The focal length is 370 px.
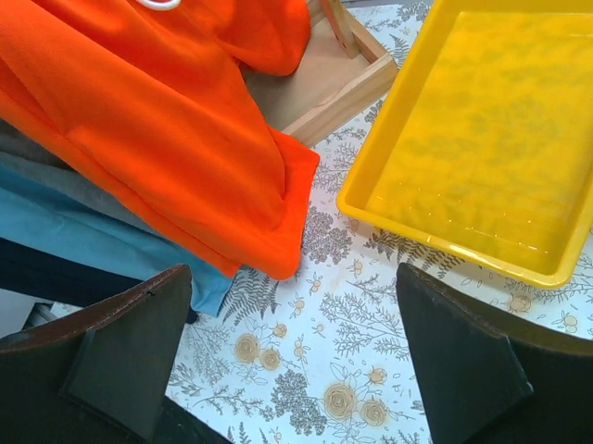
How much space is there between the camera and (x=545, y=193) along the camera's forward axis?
1.322ft

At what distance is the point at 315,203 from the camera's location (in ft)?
1.749

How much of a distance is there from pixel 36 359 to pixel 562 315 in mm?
438

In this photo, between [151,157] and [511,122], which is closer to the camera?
[151,157]

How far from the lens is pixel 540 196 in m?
0.404

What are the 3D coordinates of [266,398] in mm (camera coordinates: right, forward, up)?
(-39, 469, -223)

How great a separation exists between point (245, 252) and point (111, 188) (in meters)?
0.162

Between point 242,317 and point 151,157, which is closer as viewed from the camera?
point 151,157

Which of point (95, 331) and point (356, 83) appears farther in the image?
point (356, 83)

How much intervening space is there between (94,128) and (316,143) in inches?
13.21

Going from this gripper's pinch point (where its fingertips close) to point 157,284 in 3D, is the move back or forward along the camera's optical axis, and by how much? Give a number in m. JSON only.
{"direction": "back", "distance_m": 0.033}

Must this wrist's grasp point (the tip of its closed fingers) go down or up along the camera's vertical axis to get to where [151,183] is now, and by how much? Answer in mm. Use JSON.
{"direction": "up", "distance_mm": 60}

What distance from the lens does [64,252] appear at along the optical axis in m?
0.386

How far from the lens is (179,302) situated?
13.2cm

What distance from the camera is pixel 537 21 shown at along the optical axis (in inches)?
18.63

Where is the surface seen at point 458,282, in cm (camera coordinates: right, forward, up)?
(18.5, 41.4, -6.5)

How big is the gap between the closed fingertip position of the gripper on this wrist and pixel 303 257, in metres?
0.365

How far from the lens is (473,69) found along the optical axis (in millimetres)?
491

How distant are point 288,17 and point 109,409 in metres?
0.605

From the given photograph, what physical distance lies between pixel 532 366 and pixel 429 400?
0.059 meters

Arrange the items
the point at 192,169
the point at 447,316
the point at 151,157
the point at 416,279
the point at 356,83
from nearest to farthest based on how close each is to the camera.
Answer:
the point at 447,316, the point at 416,279, the point at 151,157, the point at 192,169, the point at 356,83

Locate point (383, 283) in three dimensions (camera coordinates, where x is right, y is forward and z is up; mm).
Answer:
(107, 452, -72)

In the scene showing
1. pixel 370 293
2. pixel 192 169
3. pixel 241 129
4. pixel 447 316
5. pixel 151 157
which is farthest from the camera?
pixel 370 293

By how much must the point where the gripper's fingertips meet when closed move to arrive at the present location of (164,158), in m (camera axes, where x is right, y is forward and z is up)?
(-0.127, 0.202, 0.084)

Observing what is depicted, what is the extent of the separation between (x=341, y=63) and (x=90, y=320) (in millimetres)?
597

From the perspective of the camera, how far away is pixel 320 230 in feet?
1.691

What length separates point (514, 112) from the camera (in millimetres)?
448
